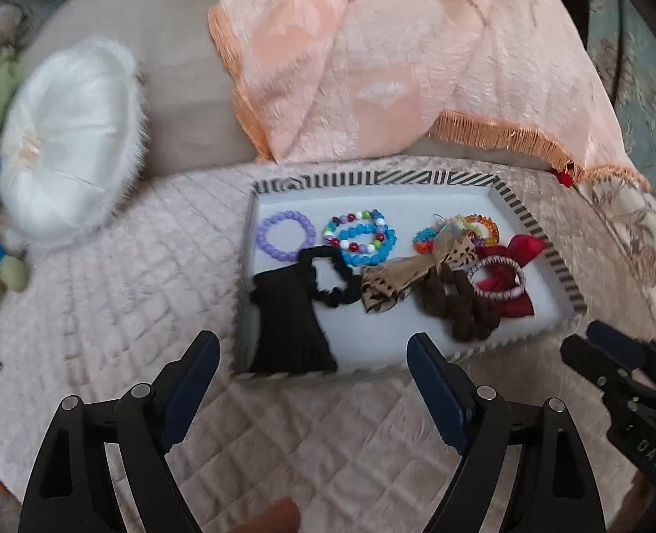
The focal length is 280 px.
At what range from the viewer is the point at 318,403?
18.3 cm

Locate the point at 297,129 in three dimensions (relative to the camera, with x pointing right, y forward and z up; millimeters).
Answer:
(-45, 380, 208)

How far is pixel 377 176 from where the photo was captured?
1.036 ft

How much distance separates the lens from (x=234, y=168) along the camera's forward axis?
1.399 feet

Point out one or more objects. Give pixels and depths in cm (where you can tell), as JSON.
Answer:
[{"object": "purple bead bracelet", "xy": [268, 236]}, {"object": "leopard-print tie", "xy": [384, 288]}, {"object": "white fluffy round cushion", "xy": [66, 145]}, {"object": "red bow tie", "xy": [526, 249]}, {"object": "black scrunchie", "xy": [290, 319], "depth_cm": 18.6}, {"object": "orange bead bracelet", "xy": [482, 227]}]

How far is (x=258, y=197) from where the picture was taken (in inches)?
12.31

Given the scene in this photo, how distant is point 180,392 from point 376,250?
0.761 ft

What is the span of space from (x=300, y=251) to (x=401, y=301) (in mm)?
98

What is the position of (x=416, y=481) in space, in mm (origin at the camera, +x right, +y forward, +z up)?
(63, 139, -146)

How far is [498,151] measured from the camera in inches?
15.93

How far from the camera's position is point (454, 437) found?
2.56 inches

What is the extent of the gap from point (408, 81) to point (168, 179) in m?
0.435

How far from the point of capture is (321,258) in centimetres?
26.7

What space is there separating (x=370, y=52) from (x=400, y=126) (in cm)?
12.4

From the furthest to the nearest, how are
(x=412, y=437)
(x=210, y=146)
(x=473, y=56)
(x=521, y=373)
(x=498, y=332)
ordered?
(x=210, y=146) → (x=473, y=56) → (x=498, y=332) → (x=521, y=373) → (x=412, y=437)

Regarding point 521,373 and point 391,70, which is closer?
point 521,373

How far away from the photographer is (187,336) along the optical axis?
0.220 m
